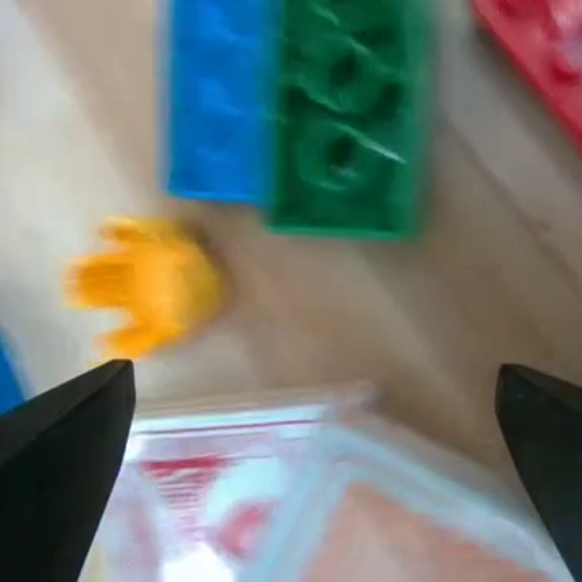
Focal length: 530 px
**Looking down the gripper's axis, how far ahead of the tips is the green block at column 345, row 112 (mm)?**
13 mm

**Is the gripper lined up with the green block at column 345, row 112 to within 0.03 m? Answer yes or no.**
no

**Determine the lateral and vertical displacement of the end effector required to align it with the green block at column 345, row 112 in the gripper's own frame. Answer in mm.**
right 4 mm / up 53 mm

